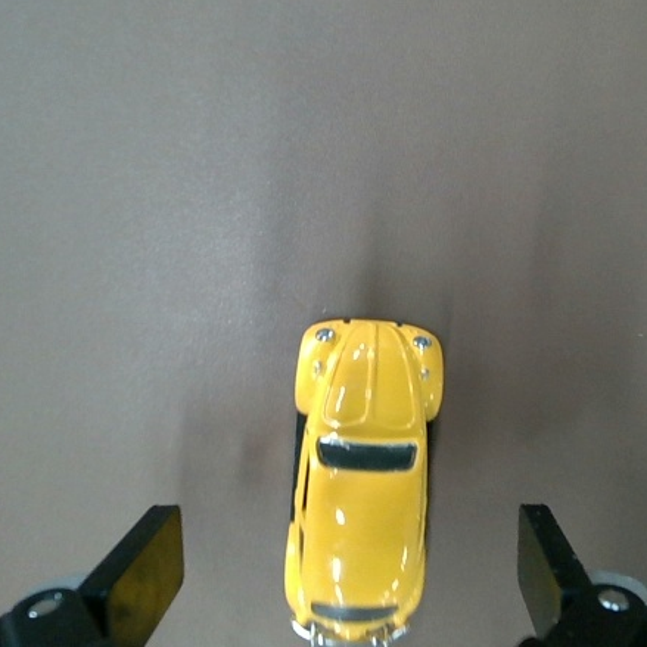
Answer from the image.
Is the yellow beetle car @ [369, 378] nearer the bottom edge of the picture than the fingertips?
No.
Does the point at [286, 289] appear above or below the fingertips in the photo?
Above.
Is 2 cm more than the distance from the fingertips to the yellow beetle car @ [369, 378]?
No.
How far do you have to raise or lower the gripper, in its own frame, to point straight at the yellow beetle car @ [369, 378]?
Up: 3.7 cm.
